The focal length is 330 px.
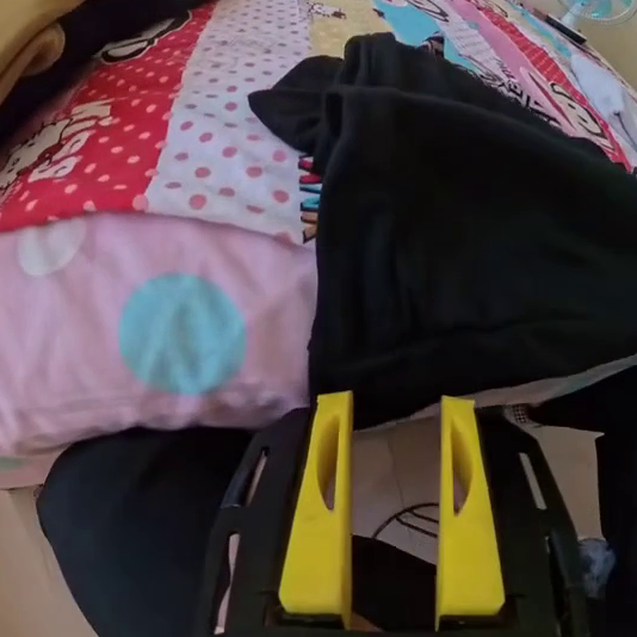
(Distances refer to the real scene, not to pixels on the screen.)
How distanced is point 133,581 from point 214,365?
0.125 meters

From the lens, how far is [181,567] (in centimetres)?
14.3

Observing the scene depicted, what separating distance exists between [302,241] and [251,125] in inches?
4.21

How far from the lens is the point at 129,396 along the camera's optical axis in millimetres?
177

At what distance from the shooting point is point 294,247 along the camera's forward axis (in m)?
0.192

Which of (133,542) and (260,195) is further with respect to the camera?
(260,195)

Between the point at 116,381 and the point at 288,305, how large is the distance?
0.343ft

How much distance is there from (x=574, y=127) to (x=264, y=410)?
2.052 feet

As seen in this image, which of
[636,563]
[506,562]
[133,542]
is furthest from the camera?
[636,563]

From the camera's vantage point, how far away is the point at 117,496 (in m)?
0.159

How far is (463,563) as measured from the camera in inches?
2.07

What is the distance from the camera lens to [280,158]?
21.2cm

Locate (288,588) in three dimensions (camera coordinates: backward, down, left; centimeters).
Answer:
(-5.5, 5.4, 0.9)

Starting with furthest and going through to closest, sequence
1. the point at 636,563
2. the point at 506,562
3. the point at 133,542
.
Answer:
the point at 636,563
the point at 133,542
the point at 506,562

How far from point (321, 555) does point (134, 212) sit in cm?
19.2

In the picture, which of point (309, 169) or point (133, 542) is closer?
point (133, 542)

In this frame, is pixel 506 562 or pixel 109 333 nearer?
pixel 506 562

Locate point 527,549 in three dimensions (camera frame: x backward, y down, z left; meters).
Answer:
(-0.051, 0.049, -0.045)

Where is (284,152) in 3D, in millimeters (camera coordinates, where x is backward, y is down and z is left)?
(-216, -109, 26)

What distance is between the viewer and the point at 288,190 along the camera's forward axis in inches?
8.01

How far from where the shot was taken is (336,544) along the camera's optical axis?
0.063 metres

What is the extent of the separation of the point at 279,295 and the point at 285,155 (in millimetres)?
97

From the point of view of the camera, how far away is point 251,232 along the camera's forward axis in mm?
188
